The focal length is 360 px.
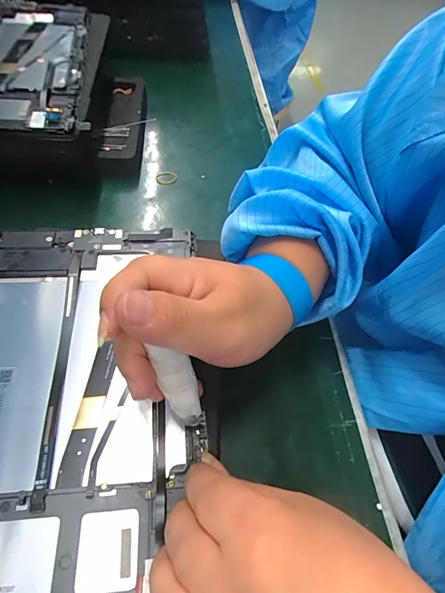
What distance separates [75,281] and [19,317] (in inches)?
1.67

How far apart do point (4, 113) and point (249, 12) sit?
66.2 centimetres

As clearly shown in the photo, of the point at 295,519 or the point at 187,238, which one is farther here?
the point at 187,238

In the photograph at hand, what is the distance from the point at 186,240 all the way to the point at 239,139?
204 millimetres

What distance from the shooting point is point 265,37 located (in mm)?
815

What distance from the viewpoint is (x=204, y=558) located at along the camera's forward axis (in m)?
0.14

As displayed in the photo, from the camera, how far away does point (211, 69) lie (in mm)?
517

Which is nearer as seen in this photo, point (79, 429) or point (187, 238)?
point (79, 429)

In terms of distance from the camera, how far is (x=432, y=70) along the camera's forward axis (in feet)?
0.63

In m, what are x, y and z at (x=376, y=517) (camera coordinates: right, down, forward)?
(0.090, 0.129, 0.211)

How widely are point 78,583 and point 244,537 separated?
94 mm

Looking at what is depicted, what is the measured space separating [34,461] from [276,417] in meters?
0.14

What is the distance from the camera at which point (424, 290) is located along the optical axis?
0.20 m

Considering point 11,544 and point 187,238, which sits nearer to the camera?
point 11,544

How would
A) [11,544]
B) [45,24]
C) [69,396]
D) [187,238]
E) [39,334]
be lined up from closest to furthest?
[11,544] → [69,396] → [39,334] → [187,238] → [45,24]

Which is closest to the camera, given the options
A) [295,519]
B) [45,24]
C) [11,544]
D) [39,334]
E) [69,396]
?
[295,519]

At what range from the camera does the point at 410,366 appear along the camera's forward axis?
0.23m

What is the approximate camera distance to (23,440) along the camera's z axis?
198 mm

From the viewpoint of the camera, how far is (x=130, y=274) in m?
0.16

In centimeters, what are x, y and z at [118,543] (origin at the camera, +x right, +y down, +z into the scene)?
(-5.1, 12.0, 17.7)

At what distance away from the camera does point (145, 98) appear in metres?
0.42

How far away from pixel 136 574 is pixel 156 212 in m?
0.27

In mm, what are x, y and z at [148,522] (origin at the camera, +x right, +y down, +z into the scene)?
(-37, 113, 181)
